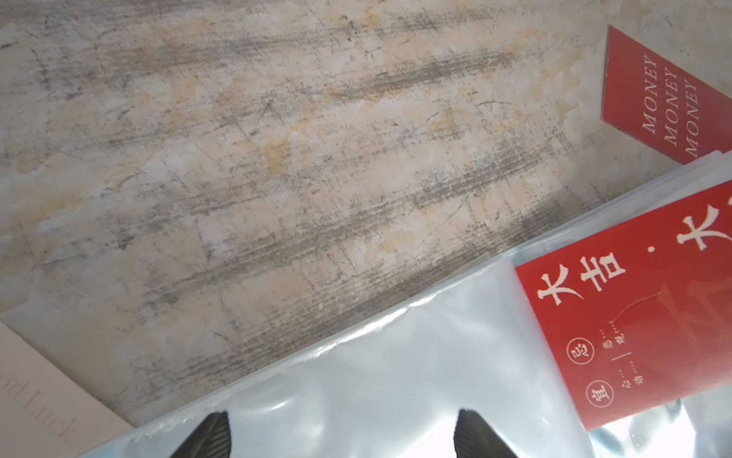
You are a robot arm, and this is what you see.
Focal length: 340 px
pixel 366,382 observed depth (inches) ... 6.4
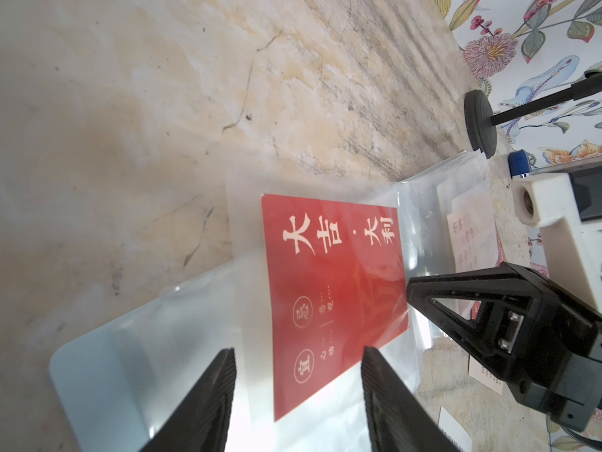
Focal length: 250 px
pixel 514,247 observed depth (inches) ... 21.4
